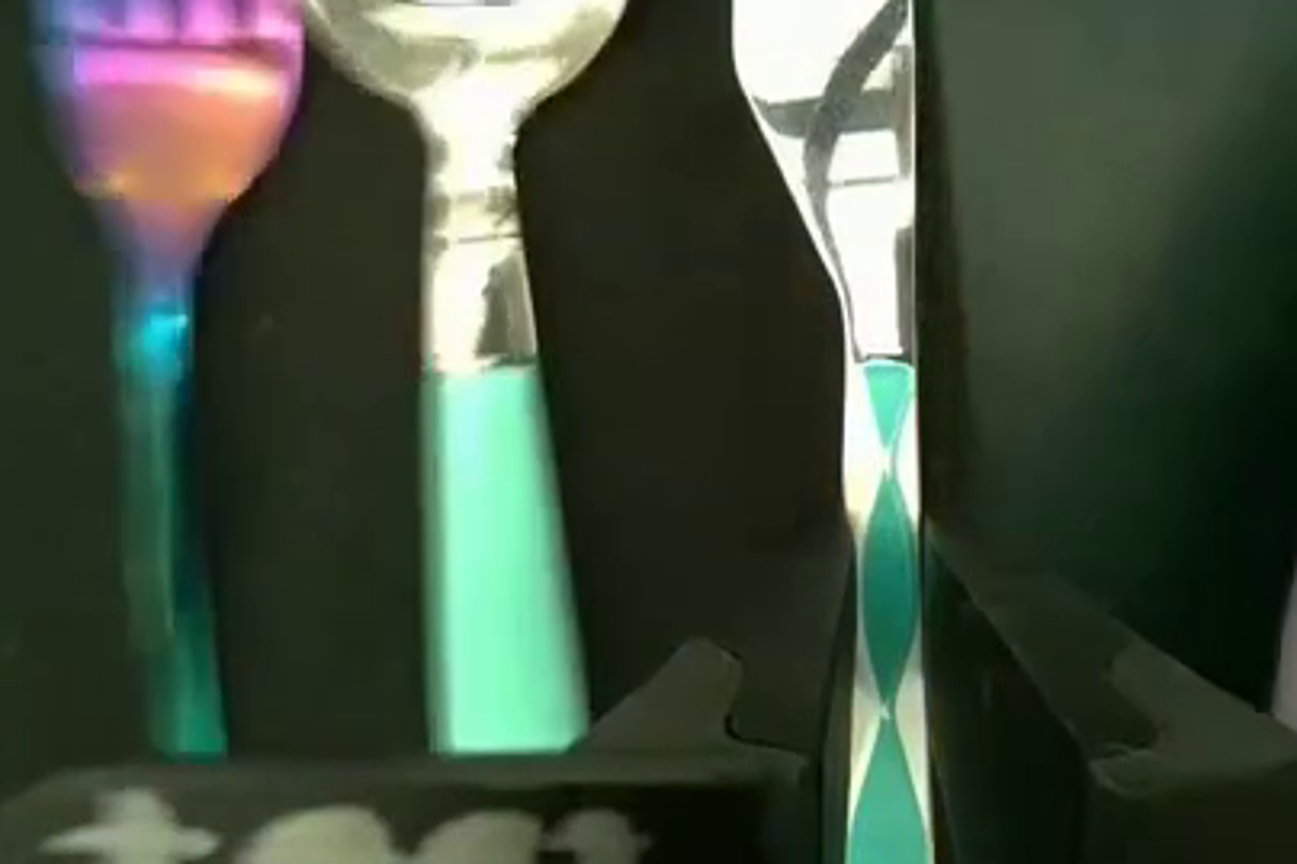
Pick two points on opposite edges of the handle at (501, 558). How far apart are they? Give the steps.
Real span ≈ 1.5 cm
Edge pixels: (433, 559), (564, 558)
Span in the image = sqrt((564 - 433)^2 + (559 - 558)^2) = 131 px
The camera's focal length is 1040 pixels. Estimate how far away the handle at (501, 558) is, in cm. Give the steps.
Depth = focal length * real span / span in the image = 1040 * 1.5 / 131 = 11.9 cm
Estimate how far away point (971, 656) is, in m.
0.082
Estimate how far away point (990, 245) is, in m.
0.129
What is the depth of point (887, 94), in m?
0.123
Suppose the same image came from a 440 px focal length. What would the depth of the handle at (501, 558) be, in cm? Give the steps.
Depth = focal length * real span / span in the image = 440 * 1.5 / 131 = 5.0 cm
